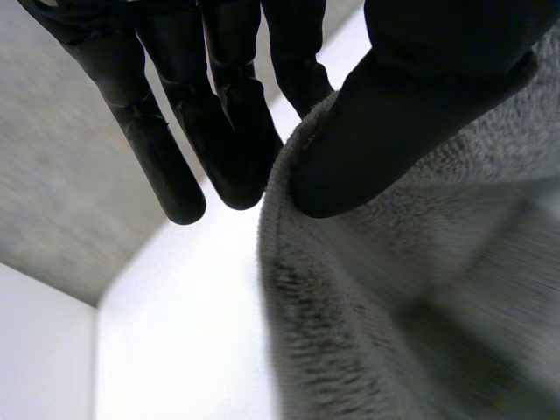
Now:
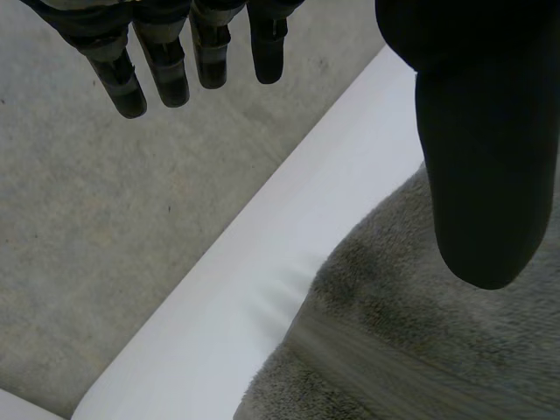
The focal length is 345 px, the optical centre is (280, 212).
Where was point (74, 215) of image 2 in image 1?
[88, 117]
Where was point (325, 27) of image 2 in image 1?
out of view
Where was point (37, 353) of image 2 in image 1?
[62, 250]
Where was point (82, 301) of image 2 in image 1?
[101, 204]
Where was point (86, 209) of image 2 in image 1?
[99, 111]
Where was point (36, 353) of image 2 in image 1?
[61, 250]
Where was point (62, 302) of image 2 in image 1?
[82, 204]
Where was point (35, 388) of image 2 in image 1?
[63, 279]
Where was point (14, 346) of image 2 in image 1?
[40, 242]
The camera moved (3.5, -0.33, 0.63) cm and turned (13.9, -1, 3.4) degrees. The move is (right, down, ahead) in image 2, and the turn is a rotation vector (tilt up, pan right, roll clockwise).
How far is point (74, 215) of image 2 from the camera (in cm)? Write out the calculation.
In image 1: (88, 117)
Lens distortion: small
Without the rotation = (88, 117) rotated by (-13.9, 1, -3.4) degrees = (99, 214)
Parallax in x = 99 - 74 = 25 px
Pixels from centre = 99 - 280 = -181 px
Depth = (focal length × move right - pixels from centre × move ahead) / parallax = (345 × 3.5 - (-181) × 0.63) / 25 = (1207.5 - (-114.03)) / 25 = 1321.53 / 25 = 52.9 cm
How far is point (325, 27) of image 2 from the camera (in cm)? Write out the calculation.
In image 1: out of view, so can't triangulate
Depth ≈ 69.4 cm
